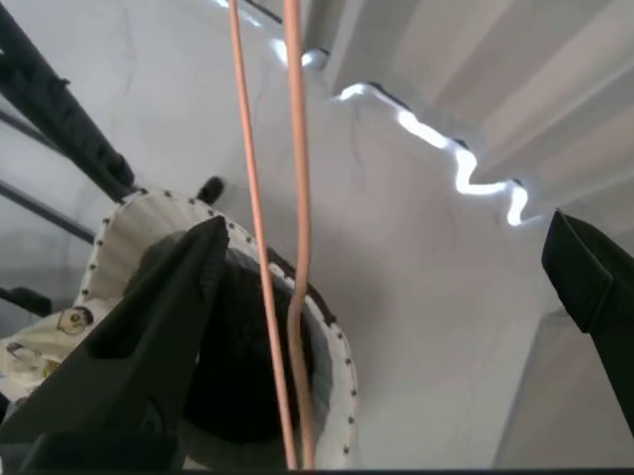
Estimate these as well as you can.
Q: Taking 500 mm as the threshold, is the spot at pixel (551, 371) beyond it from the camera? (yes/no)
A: yes
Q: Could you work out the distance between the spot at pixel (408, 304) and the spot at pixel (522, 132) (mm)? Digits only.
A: 520
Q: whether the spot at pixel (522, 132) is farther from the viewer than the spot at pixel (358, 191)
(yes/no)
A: no
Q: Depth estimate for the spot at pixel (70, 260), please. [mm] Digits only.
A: 1030
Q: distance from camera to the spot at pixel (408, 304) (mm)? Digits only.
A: 1140
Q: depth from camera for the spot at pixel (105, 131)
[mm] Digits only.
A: 1102
